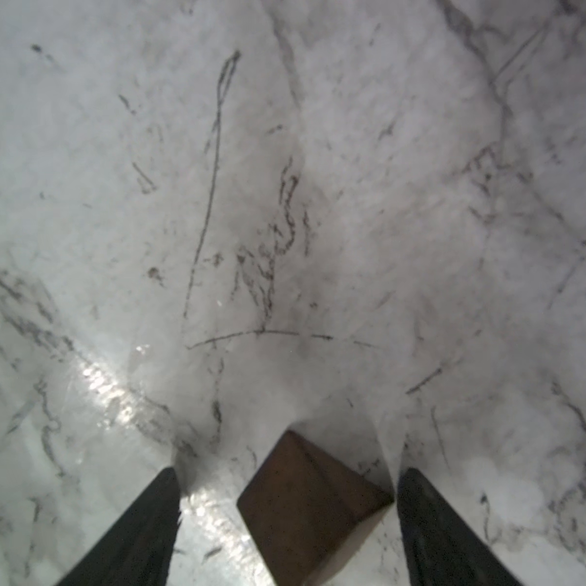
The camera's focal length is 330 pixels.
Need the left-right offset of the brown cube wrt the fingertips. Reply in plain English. The lateral offset of the brown cube from the gripper fingertips is 0.7 cm right.
